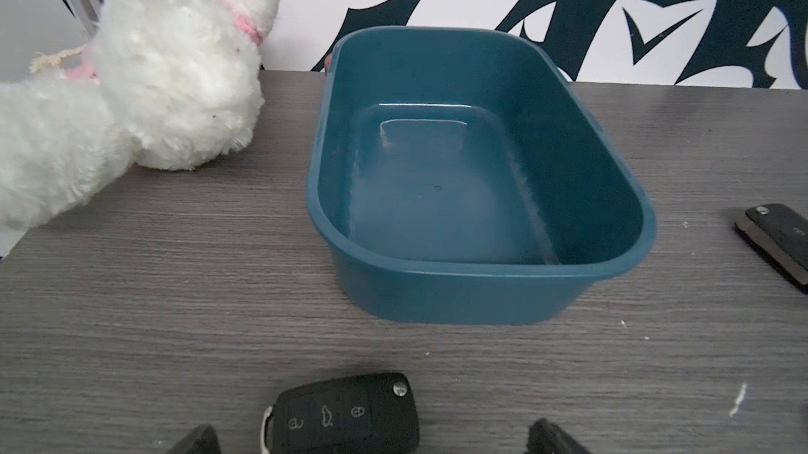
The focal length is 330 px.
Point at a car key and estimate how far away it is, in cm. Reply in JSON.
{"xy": [342, 423], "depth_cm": 14.3}
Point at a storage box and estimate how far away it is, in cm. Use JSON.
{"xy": [461, 290], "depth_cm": 15.1}
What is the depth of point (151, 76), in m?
0.195
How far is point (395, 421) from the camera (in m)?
0.143
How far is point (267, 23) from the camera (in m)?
0.241
